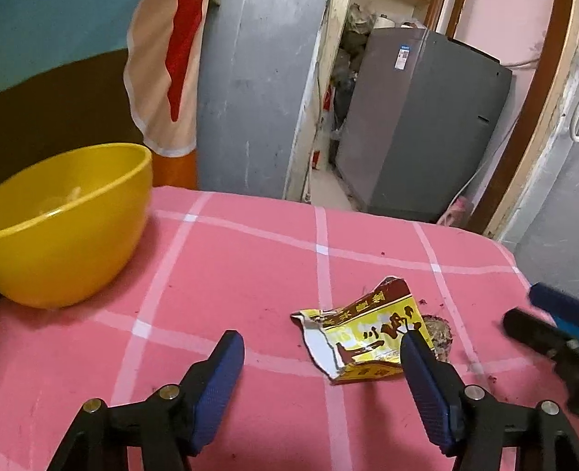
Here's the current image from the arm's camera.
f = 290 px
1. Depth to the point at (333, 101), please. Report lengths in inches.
55.9 inches
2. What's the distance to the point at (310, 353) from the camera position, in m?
0.146 metres
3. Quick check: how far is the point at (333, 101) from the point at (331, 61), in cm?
100.1 centimetres
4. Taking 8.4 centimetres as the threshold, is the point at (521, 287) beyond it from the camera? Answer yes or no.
yes
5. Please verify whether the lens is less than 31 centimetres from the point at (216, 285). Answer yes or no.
yes
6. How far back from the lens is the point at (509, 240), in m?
0.787 metres
